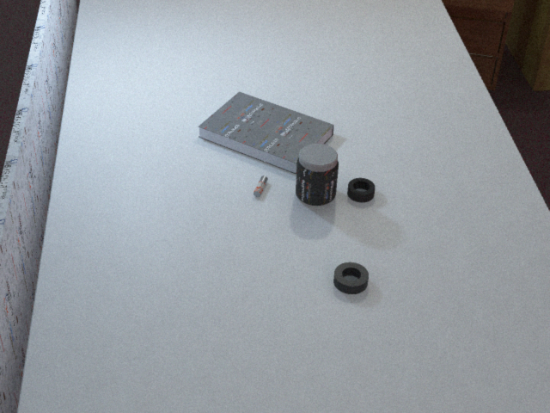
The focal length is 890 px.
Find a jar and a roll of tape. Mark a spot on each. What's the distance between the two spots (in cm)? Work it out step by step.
Jar: at (317, 175), depth ≈ 160.8 cm
Roll of tape: at (360, 194), depth ≈ 166.0 cm
Offset across the image ≈ 8.9 cm
Depth offset = 166.0 - 160.8 = 5.2 cm
Total distance = √(offset across the image² + depth offset²) = √(8.9² + 5.2²) = 10.3 cm
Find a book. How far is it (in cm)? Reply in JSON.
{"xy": [264, 131], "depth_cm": 179.5}
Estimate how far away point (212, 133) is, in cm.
179.3
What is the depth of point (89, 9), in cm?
222.2
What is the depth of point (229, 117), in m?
1.83
